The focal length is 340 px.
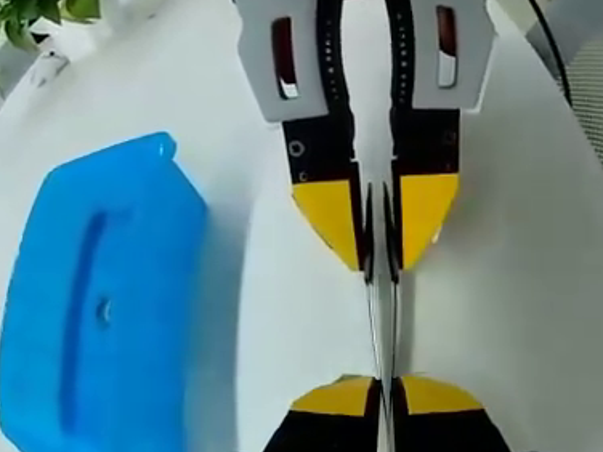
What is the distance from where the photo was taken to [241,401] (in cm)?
13.4

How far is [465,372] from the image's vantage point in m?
0.114

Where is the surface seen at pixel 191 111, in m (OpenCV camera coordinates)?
(-0.090, -0.088, 0.248)

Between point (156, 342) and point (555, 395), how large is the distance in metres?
0.169

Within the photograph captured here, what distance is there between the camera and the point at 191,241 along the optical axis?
0.172 metres

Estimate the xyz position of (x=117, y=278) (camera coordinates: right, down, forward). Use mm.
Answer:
(-115, 31, 185)

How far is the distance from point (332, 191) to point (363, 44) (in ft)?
0.595

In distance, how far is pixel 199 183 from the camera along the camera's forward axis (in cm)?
20.4

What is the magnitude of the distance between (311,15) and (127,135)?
0.769 ft

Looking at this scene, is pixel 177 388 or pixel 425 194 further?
pixel 177 388

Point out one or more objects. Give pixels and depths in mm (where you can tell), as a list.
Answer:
- container (97, 319)
- tweezers (380, 302): 139 mm

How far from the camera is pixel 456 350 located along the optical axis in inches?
4.70

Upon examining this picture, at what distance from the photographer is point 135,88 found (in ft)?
1.002

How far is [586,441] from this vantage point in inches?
3.15

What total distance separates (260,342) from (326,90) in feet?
0.352

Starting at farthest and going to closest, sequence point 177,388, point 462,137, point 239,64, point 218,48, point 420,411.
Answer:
point 218,48
point 239,64
point 462,137
point 177,388
point 420,411

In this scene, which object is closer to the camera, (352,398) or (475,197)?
(352,398)

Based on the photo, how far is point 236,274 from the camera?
16.5 centimetres
